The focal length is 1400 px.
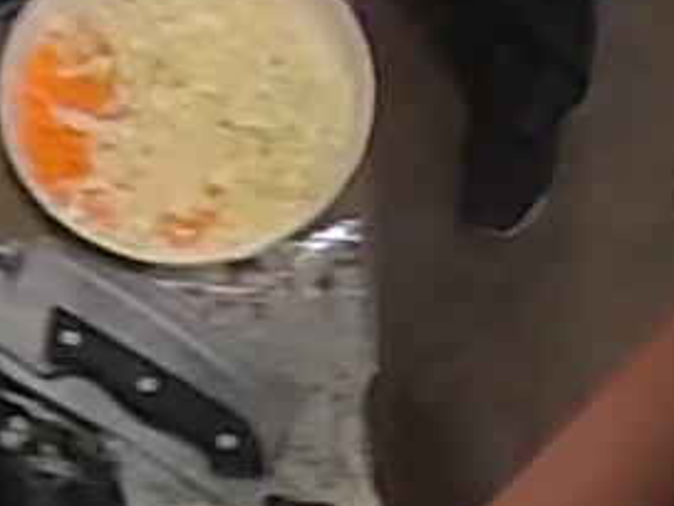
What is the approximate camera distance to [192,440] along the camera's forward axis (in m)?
0.696

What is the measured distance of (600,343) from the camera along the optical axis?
1.824 meters

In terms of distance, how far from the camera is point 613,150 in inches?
71.25

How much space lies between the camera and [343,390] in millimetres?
725

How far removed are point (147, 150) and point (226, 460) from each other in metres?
0.163

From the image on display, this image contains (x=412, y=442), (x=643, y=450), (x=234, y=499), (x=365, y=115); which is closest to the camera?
(x=643, y=450)

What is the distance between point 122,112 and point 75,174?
41 mm

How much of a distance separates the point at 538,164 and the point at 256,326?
3.656ft

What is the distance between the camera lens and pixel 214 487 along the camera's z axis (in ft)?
2.273

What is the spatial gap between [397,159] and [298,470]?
100.8cm

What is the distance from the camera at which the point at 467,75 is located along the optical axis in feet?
5.644

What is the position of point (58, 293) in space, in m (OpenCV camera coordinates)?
(-0.146, 0.021, 0.730)

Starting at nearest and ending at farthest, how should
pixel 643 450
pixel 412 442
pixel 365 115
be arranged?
pixel 643 450 < pixel 365 115 < pixel 412 442

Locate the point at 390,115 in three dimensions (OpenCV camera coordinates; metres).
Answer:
(0.063, -0.164, 1.678)

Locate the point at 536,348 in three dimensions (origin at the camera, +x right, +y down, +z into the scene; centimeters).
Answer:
(24.8, 11.9, 176.3)

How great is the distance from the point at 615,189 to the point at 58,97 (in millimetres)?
1165

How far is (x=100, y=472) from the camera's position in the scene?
0.698m

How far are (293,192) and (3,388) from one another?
0.181 metres

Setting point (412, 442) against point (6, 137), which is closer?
point (6, 137)

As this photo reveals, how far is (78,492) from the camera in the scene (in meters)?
0.696

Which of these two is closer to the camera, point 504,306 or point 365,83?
point 365,83

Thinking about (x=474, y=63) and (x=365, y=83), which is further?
(x=474, y=63)

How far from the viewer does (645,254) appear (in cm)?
181.8
